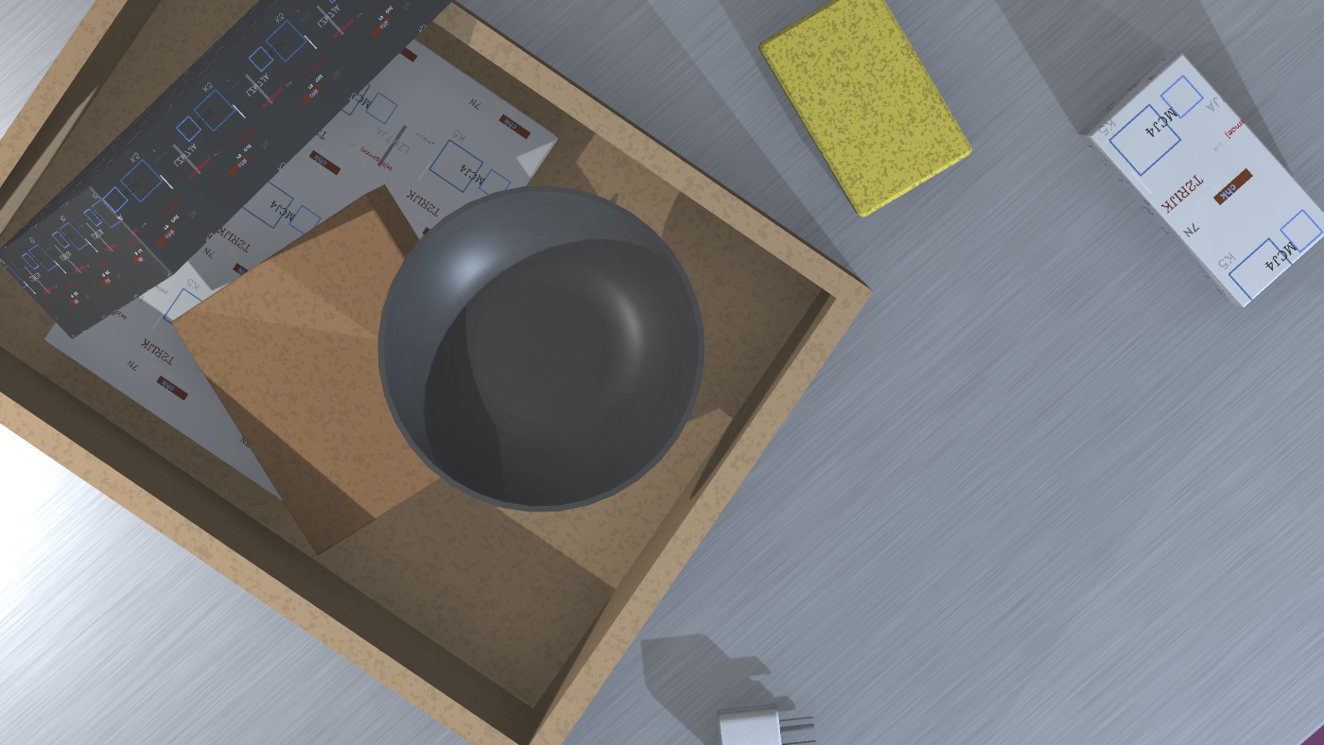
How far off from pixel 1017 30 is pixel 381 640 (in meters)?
0.471

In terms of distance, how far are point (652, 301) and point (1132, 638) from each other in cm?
34.0

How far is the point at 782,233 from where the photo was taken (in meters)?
2.612

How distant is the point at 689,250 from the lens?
277.9 cm

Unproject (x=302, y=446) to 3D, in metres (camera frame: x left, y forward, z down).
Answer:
(0.186, 2.720, 0.038)

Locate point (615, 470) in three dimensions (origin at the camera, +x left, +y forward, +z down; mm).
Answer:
(24, 2640, 49)

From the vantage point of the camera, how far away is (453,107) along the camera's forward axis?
2748 millimetres

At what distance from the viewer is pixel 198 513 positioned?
266.3 cm

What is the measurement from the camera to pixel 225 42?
2.640 m

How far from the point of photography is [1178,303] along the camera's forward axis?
109.63 inches

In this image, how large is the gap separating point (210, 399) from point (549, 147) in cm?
22.2

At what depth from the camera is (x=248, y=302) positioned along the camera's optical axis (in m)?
2.711

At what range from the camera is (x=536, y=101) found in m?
2.774

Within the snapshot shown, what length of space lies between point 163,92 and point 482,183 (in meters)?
0.178

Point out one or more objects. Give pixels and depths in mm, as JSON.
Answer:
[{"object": "plug", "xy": [758, 726], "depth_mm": 2765}, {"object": "sponge", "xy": [865, 100], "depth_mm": 2751}]
